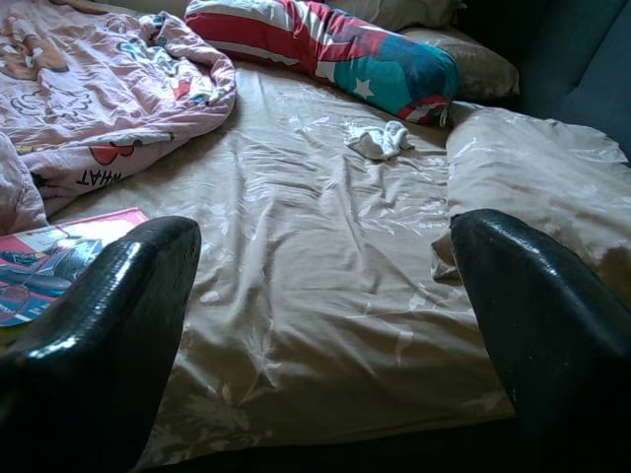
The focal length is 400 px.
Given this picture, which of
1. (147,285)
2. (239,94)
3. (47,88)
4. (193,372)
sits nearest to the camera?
(147,285)

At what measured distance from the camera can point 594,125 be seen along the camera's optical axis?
40.63 inches

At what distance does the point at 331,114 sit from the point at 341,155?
0.21 meters

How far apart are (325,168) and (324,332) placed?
0.41m

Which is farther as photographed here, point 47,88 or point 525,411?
point 47,88

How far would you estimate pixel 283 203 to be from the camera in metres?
0.68

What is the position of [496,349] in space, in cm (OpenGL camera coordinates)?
(3.8, -2.5, -8.3)

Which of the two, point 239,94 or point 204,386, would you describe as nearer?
point 204,386

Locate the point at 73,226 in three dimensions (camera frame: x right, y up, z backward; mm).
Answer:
(-320, 7, -525)

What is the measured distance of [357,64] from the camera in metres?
1.07

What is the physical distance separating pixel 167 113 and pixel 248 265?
1.260 feet

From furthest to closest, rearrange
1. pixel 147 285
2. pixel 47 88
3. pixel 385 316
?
pixel 47 88
pixel 385 316
pixel 147 285

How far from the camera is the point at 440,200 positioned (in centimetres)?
81.3

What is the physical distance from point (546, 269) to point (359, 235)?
23.04 inches

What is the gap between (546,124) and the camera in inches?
38.10

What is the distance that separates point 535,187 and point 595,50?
0.63 meters

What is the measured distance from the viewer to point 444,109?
1050 millimetres

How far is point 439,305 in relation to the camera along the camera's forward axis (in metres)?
0.56

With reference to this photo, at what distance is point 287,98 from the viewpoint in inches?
41.23

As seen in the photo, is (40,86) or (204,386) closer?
(204,386)

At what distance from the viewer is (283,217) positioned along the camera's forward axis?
0.65 metres

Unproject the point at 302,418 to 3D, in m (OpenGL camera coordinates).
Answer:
(-0.016, -0.230, -0.487)

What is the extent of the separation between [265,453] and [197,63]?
94.8cm
